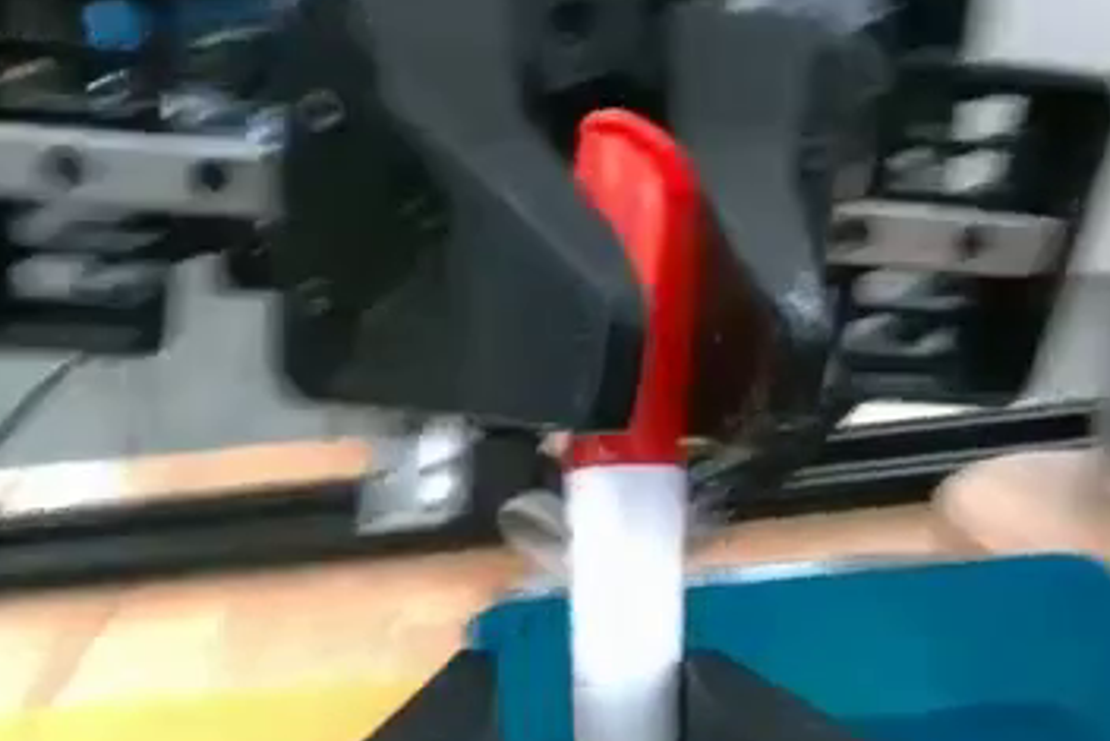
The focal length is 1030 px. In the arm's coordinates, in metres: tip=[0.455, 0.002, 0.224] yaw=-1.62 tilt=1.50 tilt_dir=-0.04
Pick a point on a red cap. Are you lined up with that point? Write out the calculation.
Red cap: at (638, 247)
Where the gripper would land if lowered vertically: (576, 686)
Gap right in the picture ~ 0.011 m
Gap up in the picture ~ 0.009 m
Picture right, in the arm's axes = (cos(yaw), sin(yaw)) = (cos(-1.62), sin(-1.62)) = (-0.049, -0.999)
Picture up, in the arm's axes = (-sin(yaw), cos(yaw)) = (0.999, -0.049)
Move = gap right * picture right + gap up * picture up = 0.011 * (-0.049, -0.999) + 0.009 * (0.999, -0.049) = (0.008, -0.011) m
Target = tip + move = (0.455, 0.002) + (0.008, -0.011) = (0.463, -0.009) m
Length of the move = sqrt(0.008**2 + (-0.011)**2) = 0.014 m
Lined up (within 0.02 m)? 0.014 < 0.02, so yes
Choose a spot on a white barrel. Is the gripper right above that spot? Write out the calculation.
White barrel: at (629, 688)
Where the gripper would land if lowered vertically: (576, 686)
Gap right in the picture ~ 0.005 m
Gap up in the picture ~ -0.007 m
Picture right, in the arm's axes = (cos(yaw), sin(yaw)) = (cos(-1.62), sin(-1.62)) = (-0.049, -0.999)
Picture up, in the arm's axes = (-sin(yaw), cos(yaw)) = (0.999, -0.049)
Move = gap right * picture right + gap up * picture up = 0.005 * (-0.049, -0.999) + (-0.007) * (0.999, -0.049) = (-0.007, -0.005) m
Target = tip + move = (0.455, 0.002) + (-0.007, -0.005) = (0.448, -0.003) m
Length of the move = sqrt((-0.007)**2 + (-0.005)**2) = 0.009 m
Lined up (within 0.02 m)? 0.009 < 0.02, so yes
